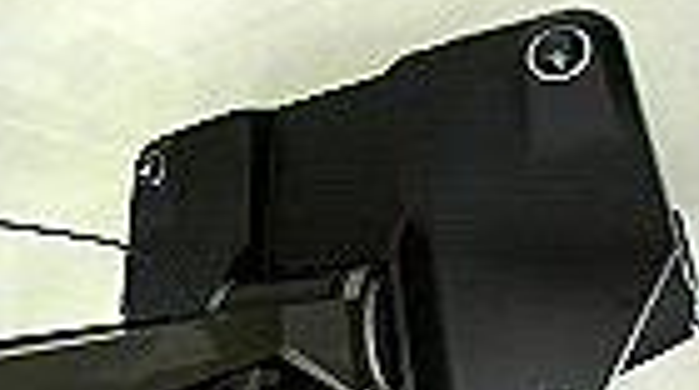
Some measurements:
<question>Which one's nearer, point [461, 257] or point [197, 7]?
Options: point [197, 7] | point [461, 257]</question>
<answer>point [461, 257]</answer>
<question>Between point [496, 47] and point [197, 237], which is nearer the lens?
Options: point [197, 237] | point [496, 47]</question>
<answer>point [496, 47]</answer>
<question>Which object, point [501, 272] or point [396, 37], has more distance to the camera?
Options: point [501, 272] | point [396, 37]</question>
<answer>point [396, 37]</answer>
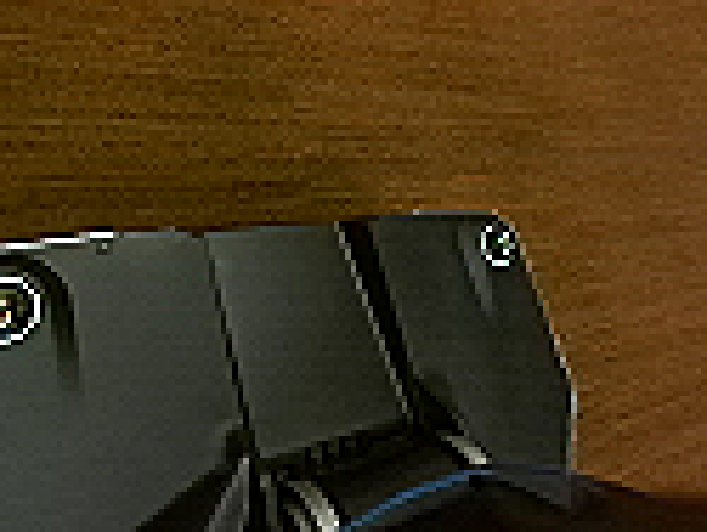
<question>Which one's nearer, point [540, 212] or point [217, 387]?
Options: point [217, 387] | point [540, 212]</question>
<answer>point [217, 387]</answer>
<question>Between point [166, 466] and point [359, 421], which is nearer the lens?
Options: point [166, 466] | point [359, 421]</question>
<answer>point [166, 466]</answer>
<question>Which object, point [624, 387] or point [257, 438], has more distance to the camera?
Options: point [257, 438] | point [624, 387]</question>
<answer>point [624, 387]</answer>
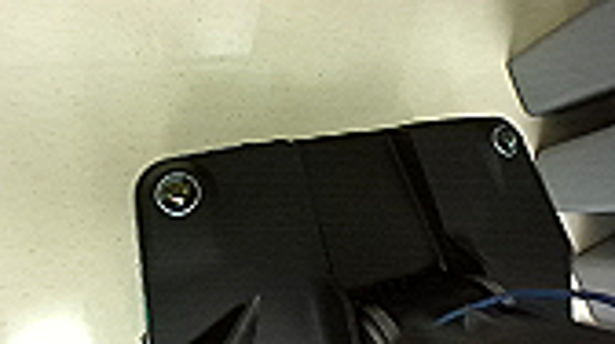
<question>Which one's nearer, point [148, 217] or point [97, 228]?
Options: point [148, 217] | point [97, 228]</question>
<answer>point [148, 217]</answer>
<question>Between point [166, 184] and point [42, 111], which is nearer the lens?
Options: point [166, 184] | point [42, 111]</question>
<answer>point [166, 184]</answer>
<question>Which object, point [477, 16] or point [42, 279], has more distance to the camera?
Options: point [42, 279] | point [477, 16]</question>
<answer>point [477, 16]</answer>
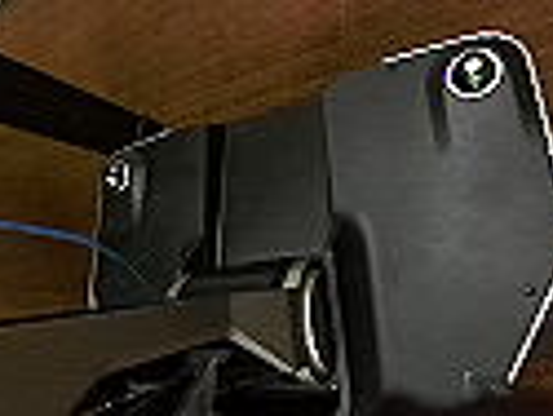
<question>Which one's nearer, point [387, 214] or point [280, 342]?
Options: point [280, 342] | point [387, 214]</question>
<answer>point [280, 342]</answer>
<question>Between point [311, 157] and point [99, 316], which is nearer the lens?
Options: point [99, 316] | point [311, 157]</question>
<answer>point [99, 316]</answer>
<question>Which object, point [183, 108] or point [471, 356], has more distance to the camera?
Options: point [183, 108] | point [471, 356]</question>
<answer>point [183, 108]</answer>
